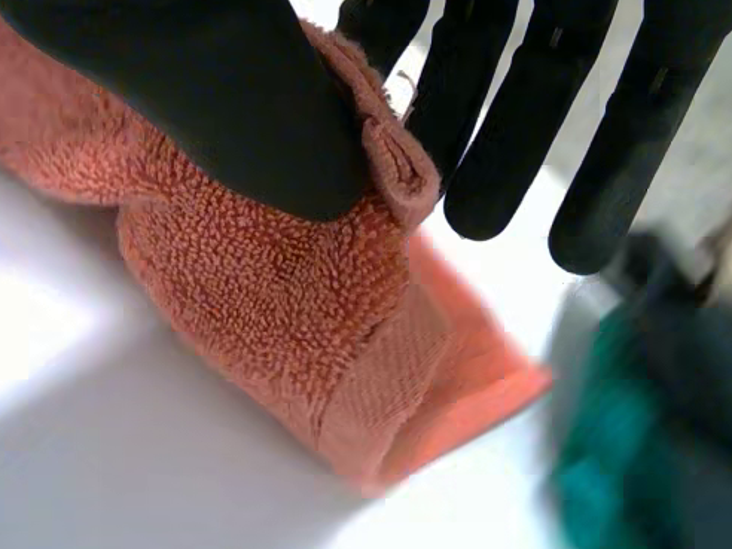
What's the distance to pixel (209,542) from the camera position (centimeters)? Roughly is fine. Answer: Its depth is about 17 centimeters.
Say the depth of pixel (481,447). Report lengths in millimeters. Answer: Roughly 273 millimeters.
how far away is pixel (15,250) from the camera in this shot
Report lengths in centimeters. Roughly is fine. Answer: It's 19 centimeters away.
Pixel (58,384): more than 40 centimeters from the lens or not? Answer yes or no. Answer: no
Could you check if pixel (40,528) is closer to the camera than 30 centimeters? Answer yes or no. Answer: yes
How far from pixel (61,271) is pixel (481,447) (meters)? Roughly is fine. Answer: 0.19 meters or so.
